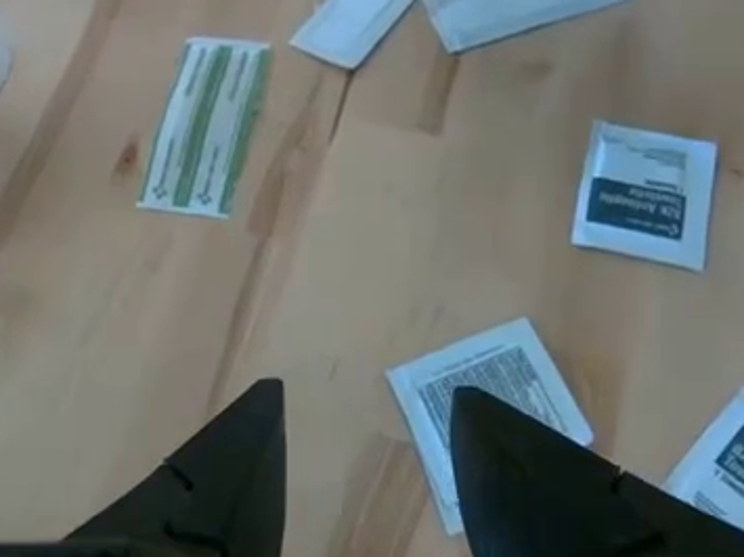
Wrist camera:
- State whether the green strip near [198, 128] appears left or right of the gripper.
= left
- Could you estimate how far the greenish strip near [189, 45] is from the fingertips of the gripper, in cm? Leave out the unit.
= 25.3
- Along the approach vector, what's the offset from the TCP to the green strip near [198, 128], in cm? Leave out the unit.
= 20.6
